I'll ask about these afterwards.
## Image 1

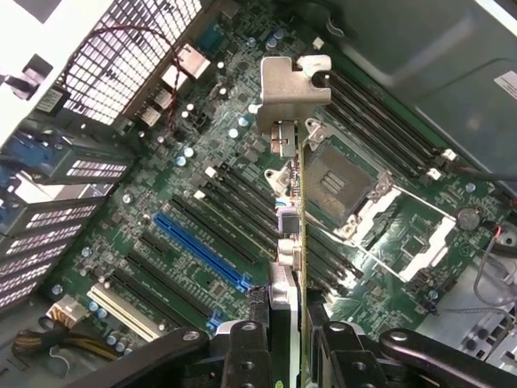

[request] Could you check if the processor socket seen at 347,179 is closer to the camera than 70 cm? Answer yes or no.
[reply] Yes.
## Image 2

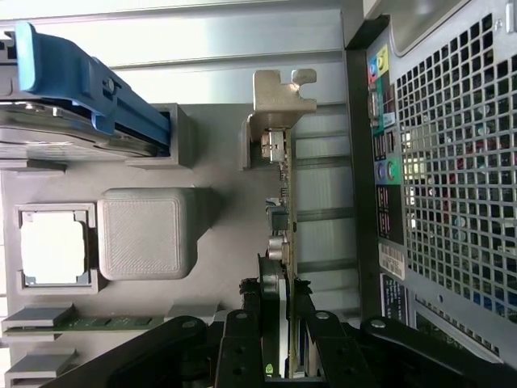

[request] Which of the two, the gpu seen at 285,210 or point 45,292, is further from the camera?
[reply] Point 45,292.
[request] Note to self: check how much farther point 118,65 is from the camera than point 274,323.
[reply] About 10.1 cm.
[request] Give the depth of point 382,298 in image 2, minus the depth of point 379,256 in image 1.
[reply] -7.3 cm.
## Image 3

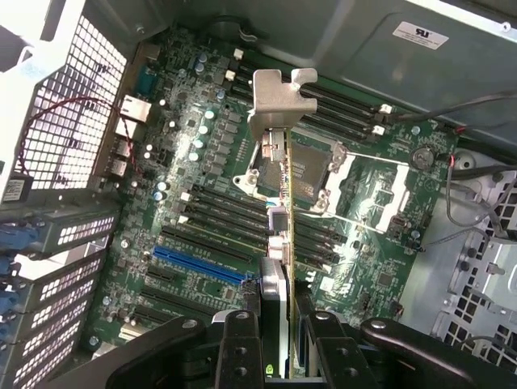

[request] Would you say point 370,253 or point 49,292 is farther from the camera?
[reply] Point 370,253.
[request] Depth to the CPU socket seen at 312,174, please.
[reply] About 30.2 cm.
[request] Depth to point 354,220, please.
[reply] About 30.6 cm.
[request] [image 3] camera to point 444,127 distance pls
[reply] About 30.6 cm.
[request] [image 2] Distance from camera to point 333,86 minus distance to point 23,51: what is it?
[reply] About 16.4 cm.
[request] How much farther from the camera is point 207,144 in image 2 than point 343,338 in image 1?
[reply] 13.0 cm.
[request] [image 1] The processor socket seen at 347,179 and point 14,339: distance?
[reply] About 28.3 cm.
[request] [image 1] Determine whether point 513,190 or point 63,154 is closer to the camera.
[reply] Point 63,154.
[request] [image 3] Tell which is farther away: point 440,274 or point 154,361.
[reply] Point 440,274.
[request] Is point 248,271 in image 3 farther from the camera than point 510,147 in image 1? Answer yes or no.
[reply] Yes.
